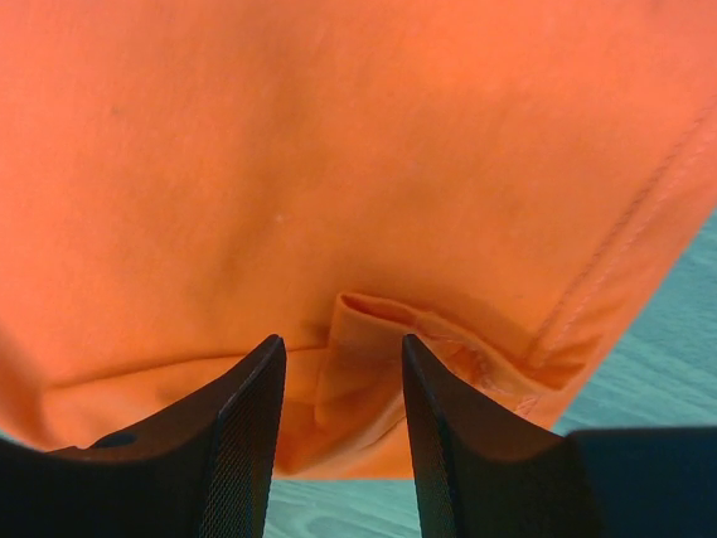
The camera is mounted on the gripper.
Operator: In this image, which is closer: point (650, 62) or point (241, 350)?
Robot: point (650, 62)
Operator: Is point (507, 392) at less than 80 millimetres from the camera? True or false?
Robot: false
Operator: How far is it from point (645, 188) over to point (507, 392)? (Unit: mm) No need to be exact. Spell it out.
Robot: seventy-eight millimetres
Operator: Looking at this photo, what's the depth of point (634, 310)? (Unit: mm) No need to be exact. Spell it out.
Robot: one hundred sixty-four millimetres
